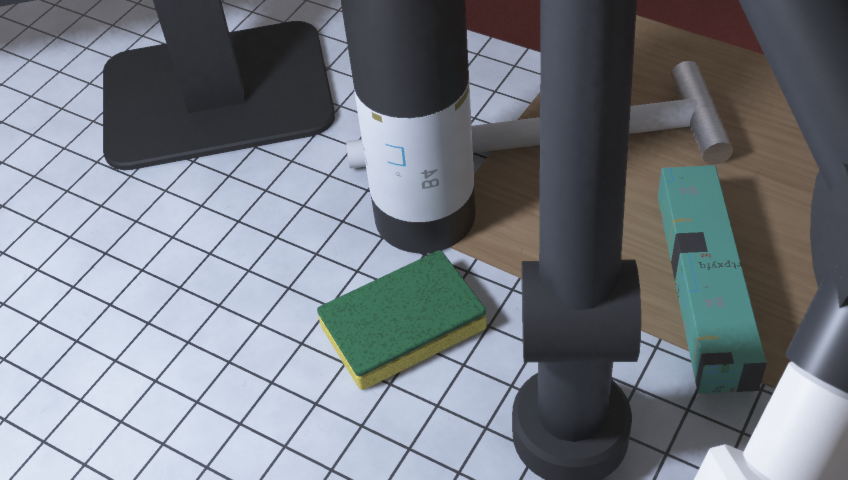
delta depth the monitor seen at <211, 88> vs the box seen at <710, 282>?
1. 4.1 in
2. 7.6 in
2.
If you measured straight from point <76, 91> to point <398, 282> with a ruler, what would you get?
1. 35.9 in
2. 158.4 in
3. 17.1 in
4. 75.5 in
3.
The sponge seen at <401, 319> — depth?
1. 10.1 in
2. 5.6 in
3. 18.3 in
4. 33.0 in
4.
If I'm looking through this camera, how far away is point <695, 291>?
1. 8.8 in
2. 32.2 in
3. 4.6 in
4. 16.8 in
2.
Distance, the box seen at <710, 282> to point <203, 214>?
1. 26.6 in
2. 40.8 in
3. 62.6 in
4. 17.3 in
4.
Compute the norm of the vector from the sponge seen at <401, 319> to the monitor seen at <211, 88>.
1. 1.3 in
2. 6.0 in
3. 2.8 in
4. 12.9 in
4.
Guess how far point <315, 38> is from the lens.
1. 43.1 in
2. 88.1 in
1.
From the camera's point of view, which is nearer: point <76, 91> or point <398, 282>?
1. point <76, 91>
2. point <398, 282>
2.
